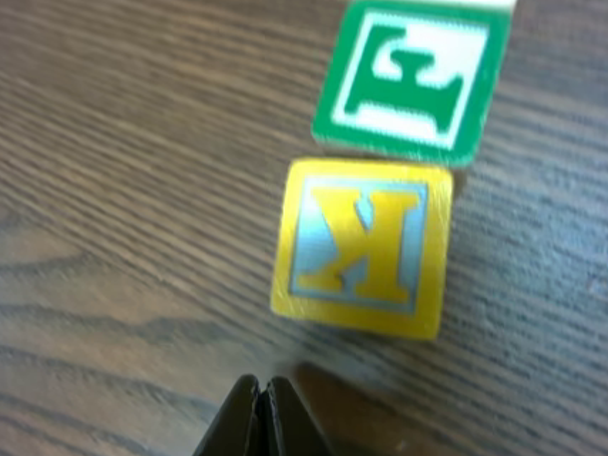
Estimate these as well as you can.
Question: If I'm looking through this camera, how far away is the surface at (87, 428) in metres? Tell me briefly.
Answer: Roughly 0.123 m from the viewpoint.

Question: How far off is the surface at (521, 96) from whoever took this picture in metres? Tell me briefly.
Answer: 0.110 m or so.

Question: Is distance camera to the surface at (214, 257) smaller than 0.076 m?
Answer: No

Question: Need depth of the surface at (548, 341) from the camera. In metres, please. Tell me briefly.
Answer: Close to 0.102 m.

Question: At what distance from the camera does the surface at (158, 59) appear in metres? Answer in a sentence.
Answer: Its depth is about 0.136 m.

